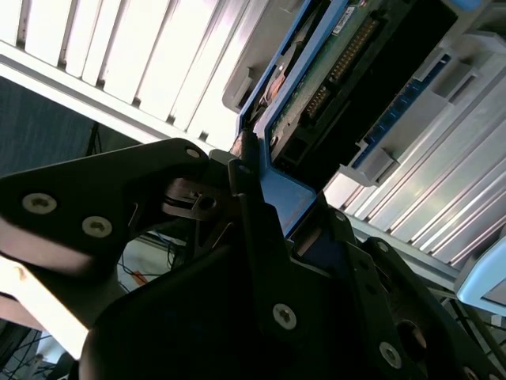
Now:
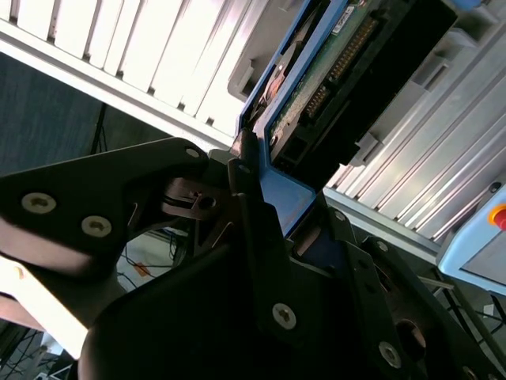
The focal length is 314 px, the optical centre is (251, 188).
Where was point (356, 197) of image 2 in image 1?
[367, 219]
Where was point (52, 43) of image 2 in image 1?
[22, 49]
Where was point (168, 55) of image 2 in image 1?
[155, 63]
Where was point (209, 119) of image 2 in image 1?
[203, 134]
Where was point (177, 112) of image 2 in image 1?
[166, 126]
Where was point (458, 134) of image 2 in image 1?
[484, 150]
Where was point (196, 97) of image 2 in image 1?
[187, 109]
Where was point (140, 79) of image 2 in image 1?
[123, 90]
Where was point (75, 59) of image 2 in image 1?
[49, 67]
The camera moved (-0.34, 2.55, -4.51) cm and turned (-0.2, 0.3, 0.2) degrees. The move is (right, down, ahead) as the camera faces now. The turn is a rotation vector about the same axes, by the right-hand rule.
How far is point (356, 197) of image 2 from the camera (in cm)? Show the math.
In image 1: (367, 219)
Lens distortion: small
Without the rotation = (367, 219) rotated by (0.2, -0.3, -0.2) degrees = (365, 217)
Disparity in y = 217 − 197 = 20 px
Pixels from centre = 217 − 188 = 29 px
Depth = (focal length × move down − pixels from centre × move ahead) / disparity = (314 × 2.55 − 29 × (-4.51)) / 20 = (800.7 − (-130.79)) / 20 = 931.49 / 20 = 46.6 cm
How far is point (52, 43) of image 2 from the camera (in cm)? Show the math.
In image 1: (22, 49)
Lens distortion: small
Without the rotation = (22, 49) rotated by (0.2, -0.3, -0.2) degrees = (19, 48)
Disparity in x = 19 − 52 = -33 px
Pixels from centre = 19 − 251 = -232 px
Depth = (focal length × move right − pixels from centre × move ahead) / disparity = (314 × (-0.34) − (-232) × (-4.51)) / (-33) = (-106.76 − 1046.32) / (-33) = -1153.08 / (-33) = 34.9 cm
